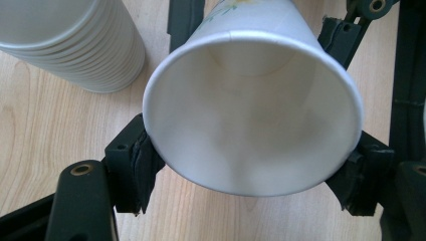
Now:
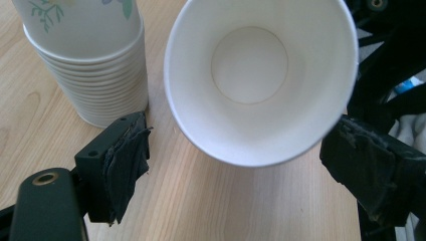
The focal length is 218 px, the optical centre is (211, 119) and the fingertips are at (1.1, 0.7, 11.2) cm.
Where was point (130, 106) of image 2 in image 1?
[123, 70]
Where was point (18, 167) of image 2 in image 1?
[35, 144]
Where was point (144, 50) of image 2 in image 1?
[120, 2]
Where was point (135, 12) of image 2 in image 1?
out of view
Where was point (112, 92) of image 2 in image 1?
[98, 63]
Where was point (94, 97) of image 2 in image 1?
[84, 72]
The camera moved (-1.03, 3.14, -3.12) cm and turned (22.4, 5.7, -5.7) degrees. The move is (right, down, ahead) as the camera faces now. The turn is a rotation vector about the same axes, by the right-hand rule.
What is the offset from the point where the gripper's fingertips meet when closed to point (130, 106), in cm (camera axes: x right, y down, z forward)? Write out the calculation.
In image 1: (123, 70)
Lens distortion: small
Corrected for the turn = (123, 70) rotated by (-22.4, -5.7, 5.7) degrees = (100, 146)
Shift in y = 146 - 106 = 40 px
Pixels from centre = 146 - 119 = 27 px
Depth = (focal length · move down - pixels from centre · move ahead) / shift = (218 · 3.14 - 27 · (-3.12)) / 40 = (684.52 - (-84.24)) / 40 = 768.76 / 40 = 19.2 cm
Right of the camera = (x - centre x) · depth / focal length = (130 - 211) · 19.2 / 218 = -7.1 cm
Down from the camera = (y - centre y) · depth / focal length = (106 - 119) · 19.2 / 218 = -1.1 cm
From the fingertips = (right, down, depth) - fingertips = (-7.1, -1.1, 19.2) - (1.1, 0.7, 11.2) = (-8.2, -1.8, 8.0) cm
Between the fingers? no
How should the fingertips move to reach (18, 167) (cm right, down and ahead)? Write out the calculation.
In image 1: (35, 144)
Lens distortion: small
Corrected for the turn = (35, 144) rotated by (-22.4, -5.7, 5.7) degrees = (-37, 223)
Shift in y = 223 - 167 = 56 px
Pixels from centre = 223 - 119 = 104 px
Depth = (focal length · move down - pixels from centre · move ahead) / shift = (218 · 3.14 - 104 · (-3.12)) / 56 = (684.52 - (-324.48)) / 56 = 1009 / 56 = 18.0 cm
Right of the camera ≈ -16.1 cm
Down from the camera ≈ 3.9 cm
From the fingertips = (right, down, depth) - fingertips = (-16.1, 3.9, 18.0) - (1.1, 0.7, 11.2) = (-17.2, 3.2, 6.8) cm
Between the fingers? no
